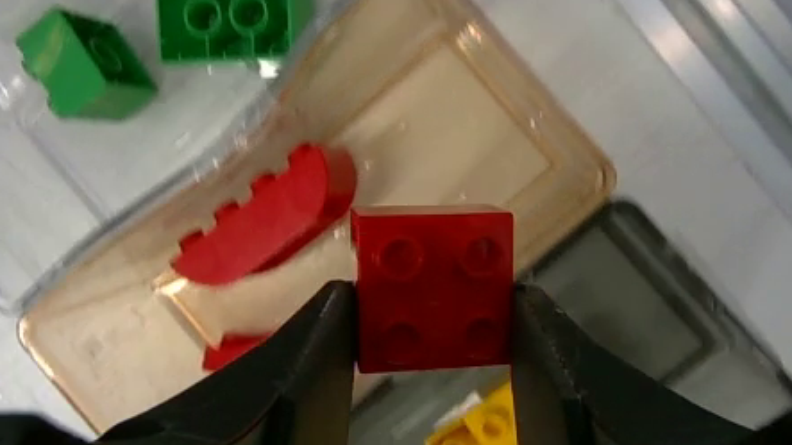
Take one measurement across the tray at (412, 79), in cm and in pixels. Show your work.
True span: about 17.4 cm
Edges: (98, 428), (522, 66)
Apparent span = sqrt((522 - 98)^2 + (428 - 66)^2) = 558 px
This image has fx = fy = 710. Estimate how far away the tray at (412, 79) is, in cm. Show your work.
Depth = focal length * true span / apparent span = 710 * 17.4 / 558 = 22.1 cm
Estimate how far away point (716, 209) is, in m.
0.238
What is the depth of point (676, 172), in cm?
23.8
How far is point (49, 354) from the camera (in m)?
0.202
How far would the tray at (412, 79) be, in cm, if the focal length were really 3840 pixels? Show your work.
Depth = focal length * true span / apparent span = 3840 * 17.4 / 558 = 119.7 cm
